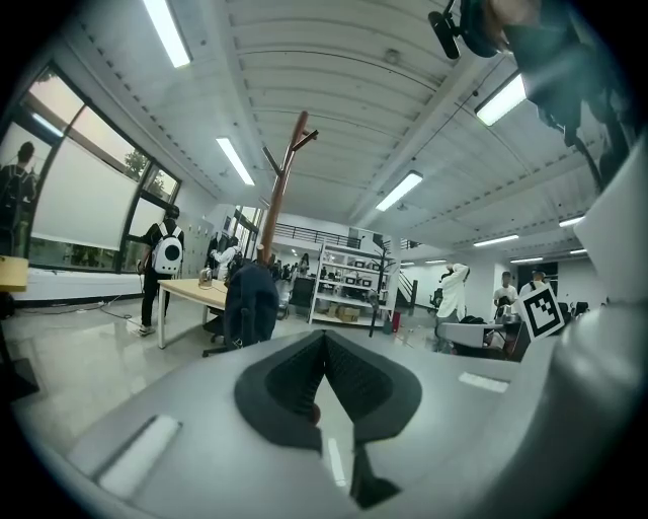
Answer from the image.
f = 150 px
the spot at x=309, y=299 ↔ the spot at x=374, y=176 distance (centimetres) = 288
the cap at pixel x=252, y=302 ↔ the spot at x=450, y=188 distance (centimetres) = 312
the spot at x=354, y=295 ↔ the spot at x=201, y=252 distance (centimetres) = 412
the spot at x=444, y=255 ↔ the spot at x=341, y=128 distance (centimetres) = 562
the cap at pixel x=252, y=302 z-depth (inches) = 12
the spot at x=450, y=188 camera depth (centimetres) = 201
